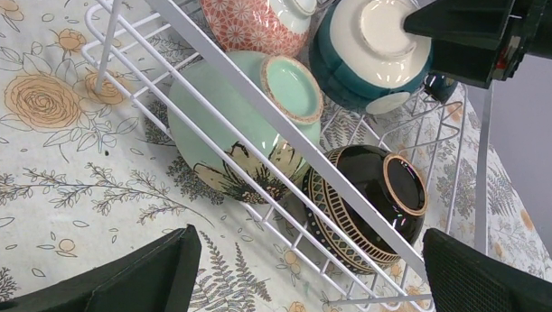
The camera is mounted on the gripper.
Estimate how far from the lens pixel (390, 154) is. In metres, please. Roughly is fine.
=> Around 0.30 m.
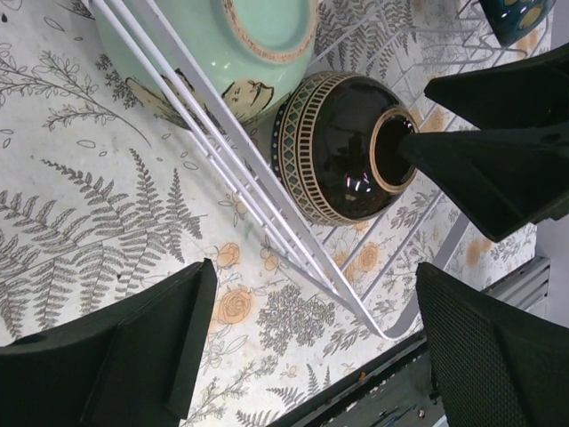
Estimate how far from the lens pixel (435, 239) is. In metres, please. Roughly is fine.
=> Around 0.44 m.
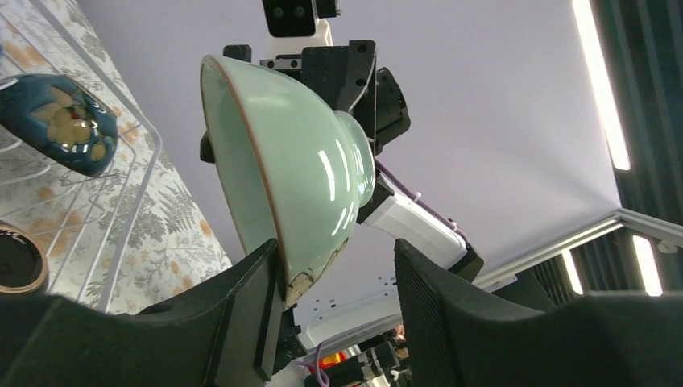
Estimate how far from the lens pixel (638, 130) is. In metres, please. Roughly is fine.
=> Around 2.05 m.
